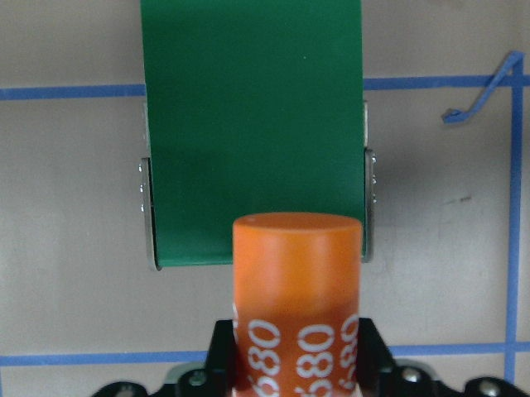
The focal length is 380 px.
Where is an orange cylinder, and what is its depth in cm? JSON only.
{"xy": [296, 260], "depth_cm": 12.2}
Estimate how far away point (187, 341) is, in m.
0.347
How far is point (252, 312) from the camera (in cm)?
12.9
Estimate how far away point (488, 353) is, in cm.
34.9
